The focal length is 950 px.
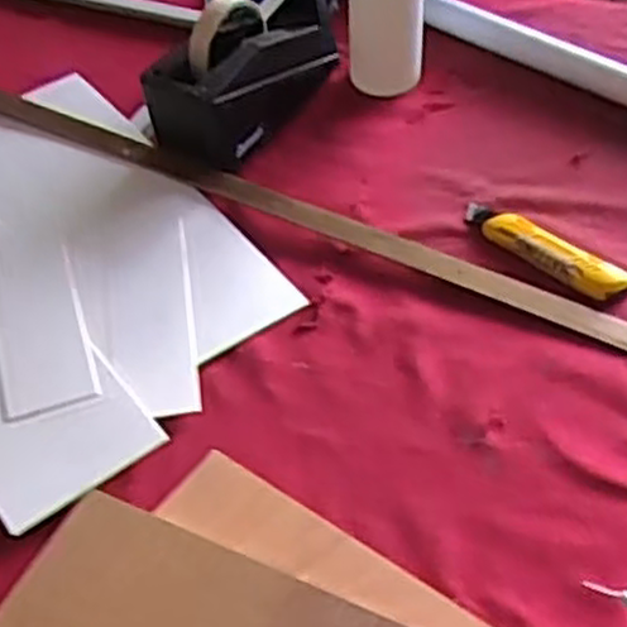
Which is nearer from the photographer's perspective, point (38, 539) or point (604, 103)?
point (38, 539)

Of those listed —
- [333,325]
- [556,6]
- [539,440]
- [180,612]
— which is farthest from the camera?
[556,6]

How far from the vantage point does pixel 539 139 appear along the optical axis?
33.90 inches

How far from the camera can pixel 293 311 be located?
75.1 cm

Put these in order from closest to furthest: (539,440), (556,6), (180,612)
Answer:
(180,612) → (539,440) → (556,6)

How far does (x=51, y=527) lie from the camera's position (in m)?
0.632

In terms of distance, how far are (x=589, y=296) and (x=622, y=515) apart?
18.5 centimetres

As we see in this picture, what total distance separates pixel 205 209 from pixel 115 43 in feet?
1.032

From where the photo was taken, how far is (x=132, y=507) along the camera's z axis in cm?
62.8

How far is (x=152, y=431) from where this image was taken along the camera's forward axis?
66.9cm

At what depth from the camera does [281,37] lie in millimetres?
871

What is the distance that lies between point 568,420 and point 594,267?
13.9 cm

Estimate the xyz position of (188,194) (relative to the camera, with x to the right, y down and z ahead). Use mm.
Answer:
(-106, -102, 828)

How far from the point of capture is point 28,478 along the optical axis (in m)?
0.650

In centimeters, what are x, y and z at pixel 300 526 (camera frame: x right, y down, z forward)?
(-0.9, 13.8, 61.1)

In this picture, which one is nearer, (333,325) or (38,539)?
(38,539)

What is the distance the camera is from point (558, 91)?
902 mm

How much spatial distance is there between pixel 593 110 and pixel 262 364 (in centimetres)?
41.1

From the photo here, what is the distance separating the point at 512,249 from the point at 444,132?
171 mm

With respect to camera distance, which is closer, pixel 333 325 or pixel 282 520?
pixel 282 520

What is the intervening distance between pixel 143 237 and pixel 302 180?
0.480 feet

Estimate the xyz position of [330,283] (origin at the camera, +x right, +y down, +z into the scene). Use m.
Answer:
(0.014, -0.023, 0.756)

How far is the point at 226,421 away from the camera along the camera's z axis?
0.674 metres
